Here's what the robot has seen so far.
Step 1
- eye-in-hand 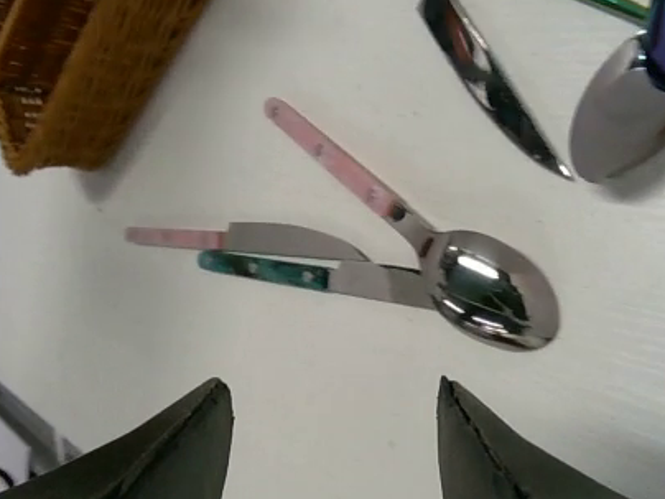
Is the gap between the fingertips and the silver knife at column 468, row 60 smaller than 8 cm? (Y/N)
N
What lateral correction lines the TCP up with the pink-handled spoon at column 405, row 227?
right 2.6 cm
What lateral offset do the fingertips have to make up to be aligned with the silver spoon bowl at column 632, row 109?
right 9.9 cm
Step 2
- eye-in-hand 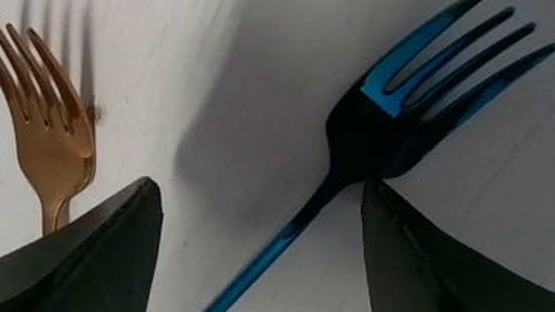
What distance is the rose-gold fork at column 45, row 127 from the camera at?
16.2 cm
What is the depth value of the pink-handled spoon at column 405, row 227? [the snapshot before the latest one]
30.3 cm
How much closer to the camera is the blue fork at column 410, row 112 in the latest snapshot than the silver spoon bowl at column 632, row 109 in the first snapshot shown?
8.6 cm
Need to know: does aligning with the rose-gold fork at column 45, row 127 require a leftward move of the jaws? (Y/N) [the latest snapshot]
Y
